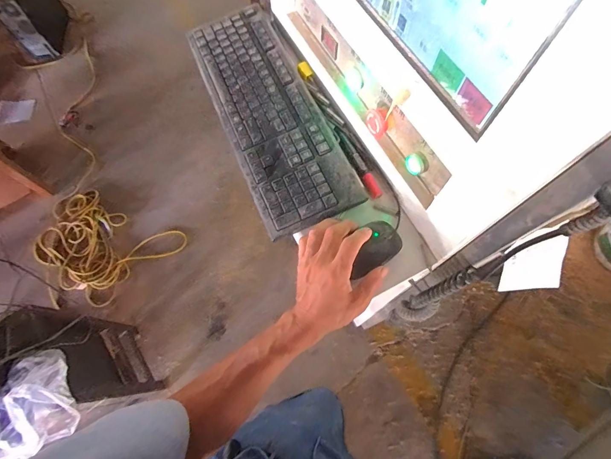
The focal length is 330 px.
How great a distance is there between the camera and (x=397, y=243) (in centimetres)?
46.7

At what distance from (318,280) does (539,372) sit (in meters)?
1.38

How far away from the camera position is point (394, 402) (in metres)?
1.33

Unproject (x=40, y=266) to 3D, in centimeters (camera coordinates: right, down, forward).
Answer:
(-125.8, 17.7, 158.2)

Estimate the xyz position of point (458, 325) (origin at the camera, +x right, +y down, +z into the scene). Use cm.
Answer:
(65.3, 40.8, 142.9)

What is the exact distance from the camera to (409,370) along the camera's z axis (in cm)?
134.3

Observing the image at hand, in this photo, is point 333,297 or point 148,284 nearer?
point 333,297

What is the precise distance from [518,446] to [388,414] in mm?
486

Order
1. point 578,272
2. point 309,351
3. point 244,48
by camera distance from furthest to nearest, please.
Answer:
1. point 578,272
2. point 309,351
3. point 244,48

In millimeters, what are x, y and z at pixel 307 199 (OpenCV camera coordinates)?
(2, -43, 485)

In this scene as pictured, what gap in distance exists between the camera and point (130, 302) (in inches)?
60.66

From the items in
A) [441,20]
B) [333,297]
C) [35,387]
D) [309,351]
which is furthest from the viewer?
[309,351]

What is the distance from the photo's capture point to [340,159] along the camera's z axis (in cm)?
50.4

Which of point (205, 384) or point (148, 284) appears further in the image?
point (148, 284)

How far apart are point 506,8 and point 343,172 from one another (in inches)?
11.18

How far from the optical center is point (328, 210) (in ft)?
1.57

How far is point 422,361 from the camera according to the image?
1.40 m

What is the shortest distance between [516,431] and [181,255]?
5.207ft

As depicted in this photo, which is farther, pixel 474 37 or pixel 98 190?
pixel 98 190

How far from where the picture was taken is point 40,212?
1760 millimetres

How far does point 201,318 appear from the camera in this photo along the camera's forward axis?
58.68 inches

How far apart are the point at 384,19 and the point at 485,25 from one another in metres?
0.14

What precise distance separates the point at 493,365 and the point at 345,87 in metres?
1.37
